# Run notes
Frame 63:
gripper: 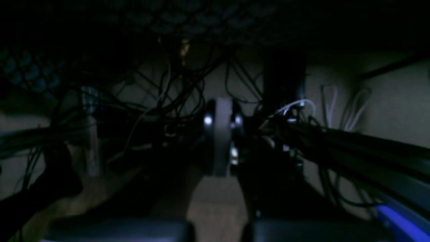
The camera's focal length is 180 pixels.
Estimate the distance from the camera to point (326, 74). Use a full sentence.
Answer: From where the picture was taken, point (326, 74) is about 381 millimetres away.
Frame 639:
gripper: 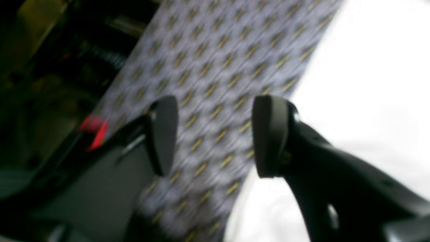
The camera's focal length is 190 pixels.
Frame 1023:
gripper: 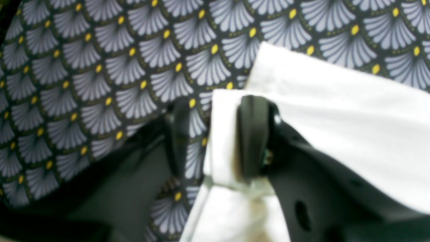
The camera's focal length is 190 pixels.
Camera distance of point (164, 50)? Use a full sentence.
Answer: The camera's distance to point (164, 50) comes out to 135 millimetres.
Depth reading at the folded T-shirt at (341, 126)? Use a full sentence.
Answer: The camera sees the folded T-shirt at (341, 126) at a depth of 107 millimetres.
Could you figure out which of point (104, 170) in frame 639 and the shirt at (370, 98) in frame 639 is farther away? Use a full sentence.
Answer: Of point (104, 170) in frame 639 and the shirt at (370, 98) in frame 639, the camera is farther from the shirt at (370, 98) in frame 639.
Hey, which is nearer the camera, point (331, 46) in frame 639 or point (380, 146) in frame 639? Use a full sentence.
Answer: Checking point (331, 46) in frame 639 against point (380, 146) in frame 639, the one with less depth is point (380, 146) in frame 639.
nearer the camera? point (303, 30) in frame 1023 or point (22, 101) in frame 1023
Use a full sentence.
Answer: Comparing point (303, 30) in frame 1023 and point (22, 101) in frame 1023, the smaller distance from the camera belongs to point (303, 30) in frame 1023.
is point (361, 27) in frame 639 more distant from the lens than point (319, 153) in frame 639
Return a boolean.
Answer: True
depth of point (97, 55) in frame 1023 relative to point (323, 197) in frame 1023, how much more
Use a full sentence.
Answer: Along the optical axis, point (97, 55) in frame 1023 is offset behind point (323, 197) in frame 1023 by 83 millimetres.
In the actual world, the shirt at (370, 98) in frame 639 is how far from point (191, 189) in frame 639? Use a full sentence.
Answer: The distance of the shirt at (370, 98) in frame 639 from point (191, 189) in frame 639 is about 202 millimetres.
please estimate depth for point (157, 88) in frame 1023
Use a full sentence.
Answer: Point (157, 88) in frame 1023 is at a depth of 134 millimetres.
